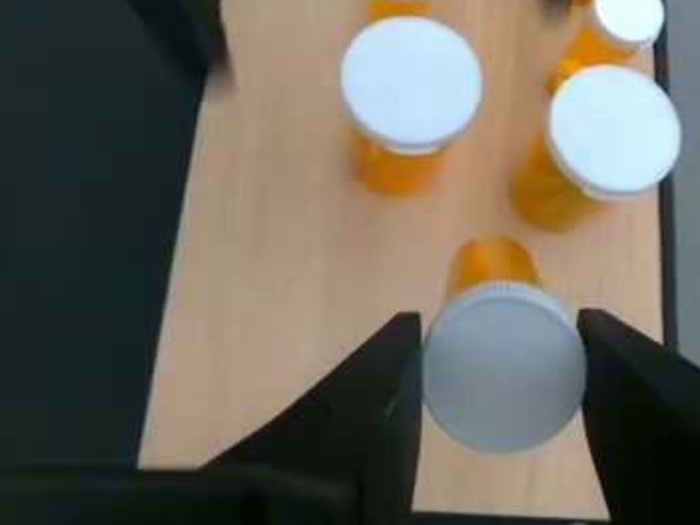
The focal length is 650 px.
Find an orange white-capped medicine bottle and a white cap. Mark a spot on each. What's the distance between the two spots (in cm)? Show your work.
Orange white-capped medicine bottle: at (601, 158), depth ≈ 20.9 cm
White cap: at (503, 354), depth ≈ 9.9 cm
Gap in the image plane ≈ 6.0 cm
Depth gap = 20.9 - 9.9 = 11.0 cm
Straight-line distance = √(gap in the image plane² + depth gap²) = √(6.0² + 11.0²) = 12.5 cm
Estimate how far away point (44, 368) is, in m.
0.268
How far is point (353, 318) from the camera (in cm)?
24.9
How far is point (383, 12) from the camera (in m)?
0.236
